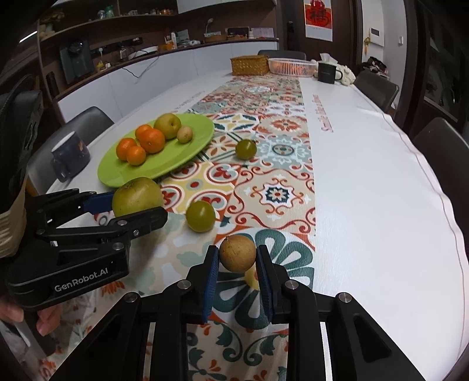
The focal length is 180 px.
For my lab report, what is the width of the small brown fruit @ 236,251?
23 mm
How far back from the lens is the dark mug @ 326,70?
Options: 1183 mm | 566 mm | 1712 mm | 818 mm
566 mm
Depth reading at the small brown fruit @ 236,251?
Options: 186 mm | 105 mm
105 mm
